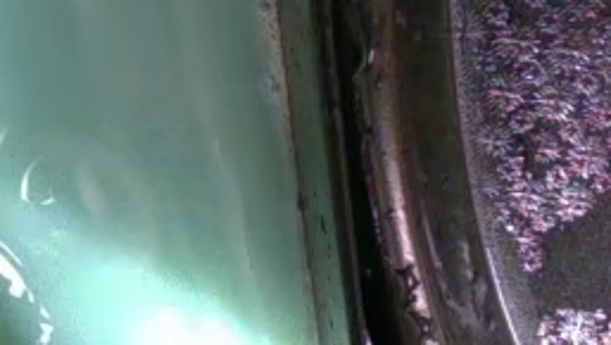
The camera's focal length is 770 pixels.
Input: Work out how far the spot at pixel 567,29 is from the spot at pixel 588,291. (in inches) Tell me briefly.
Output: Close to 1.4 in.
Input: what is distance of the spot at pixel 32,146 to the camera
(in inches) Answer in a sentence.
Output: The camera is 3.7 in from the spot at pixel 32,146.
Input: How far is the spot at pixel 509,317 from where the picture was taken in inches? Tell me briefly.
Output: About 4.1 in.
